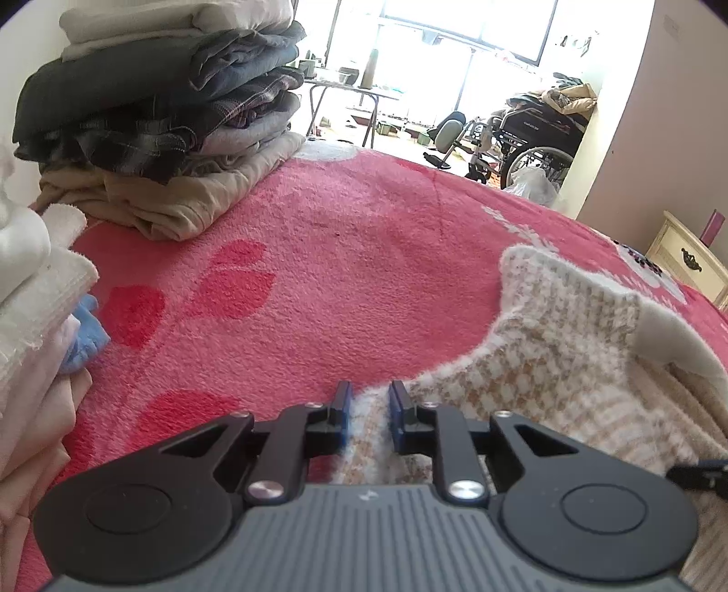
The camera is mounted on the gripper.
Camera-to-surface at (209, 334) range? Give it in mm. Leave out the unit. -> 167
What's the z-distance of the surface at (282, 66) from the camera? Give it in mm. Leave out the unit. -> 277
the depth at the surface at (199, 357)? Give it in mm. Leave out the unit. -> 154
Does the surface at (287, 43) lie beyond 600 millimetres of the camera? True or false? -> false
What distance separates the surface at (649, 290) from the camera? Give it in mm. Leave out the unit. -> 367
